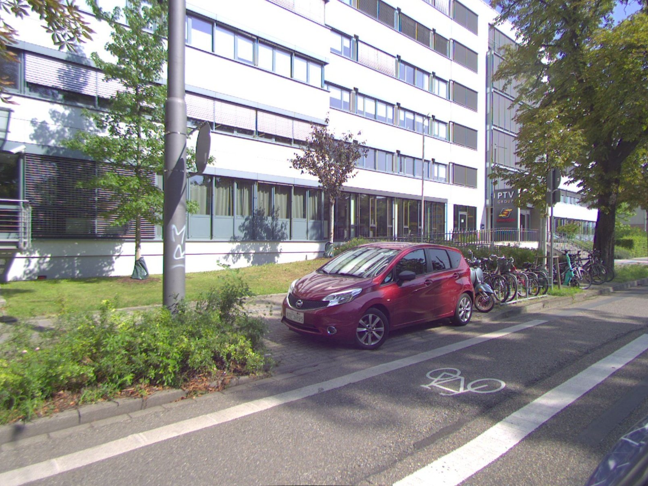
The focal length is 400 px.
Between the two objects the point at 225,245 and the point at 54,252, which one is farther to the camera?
the point at 225,245

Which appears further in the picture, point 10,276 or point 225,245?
point 225,245

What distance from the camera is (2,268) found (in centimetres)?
1184

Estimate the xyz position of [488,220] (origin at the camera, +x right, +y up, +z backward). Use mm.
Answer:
(13986, 1811, -34678)

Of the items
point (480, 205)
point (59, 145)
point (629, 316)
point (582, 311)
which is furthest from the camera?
point (480, 205)

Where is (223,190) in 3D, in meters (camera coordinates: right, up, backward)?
(-4.26, 2.15, -16.90)

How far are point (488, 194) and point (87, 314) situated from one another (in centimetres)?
3319

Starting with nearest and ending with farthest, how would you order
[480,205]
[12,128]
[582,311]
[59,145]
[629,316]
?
[629,316], [582,311], [12,128], [59,145], [480,205]

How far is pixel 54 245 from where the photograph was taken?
41.6ft

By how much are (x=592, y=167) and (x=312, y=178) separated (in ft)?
37.7

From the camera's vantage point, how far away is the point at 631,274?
16.5m

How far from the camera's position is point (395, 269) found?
768 centimetres

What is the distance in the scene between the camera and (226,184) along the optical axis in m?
17.0

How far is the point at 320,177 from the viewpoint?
1626cm

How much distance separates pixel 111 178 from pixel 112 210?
194 cm

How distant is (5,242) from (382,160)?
22.1m

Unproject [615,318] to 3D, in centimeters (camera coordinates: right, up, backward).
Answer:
(566, -141, -802)

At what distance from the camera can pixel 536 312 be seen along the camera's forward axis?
9006 millimetres

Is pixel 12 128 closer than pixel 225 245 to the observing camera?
Yes

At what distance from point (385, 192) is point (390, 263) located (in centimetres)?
1974

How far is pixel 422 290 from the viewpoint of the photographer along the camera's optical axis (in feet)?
21.9

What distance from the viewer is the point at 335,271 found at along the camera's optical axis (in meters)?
6.55

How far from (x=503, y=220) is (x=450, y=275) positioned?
29326mm
